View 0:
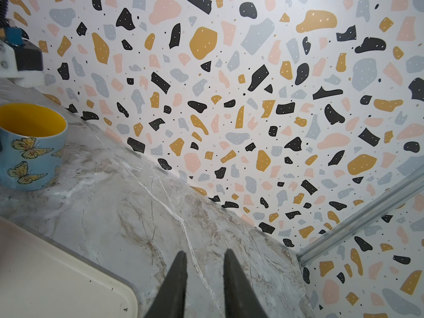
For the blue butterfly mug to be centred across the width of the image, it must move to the right.
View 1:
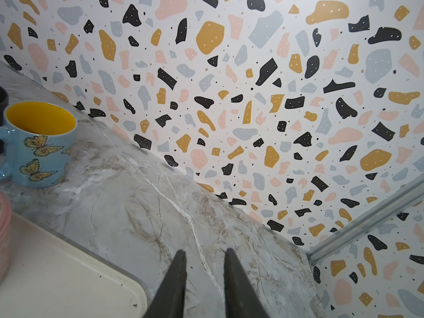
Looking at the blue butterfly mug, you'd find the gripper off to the right in this shot.
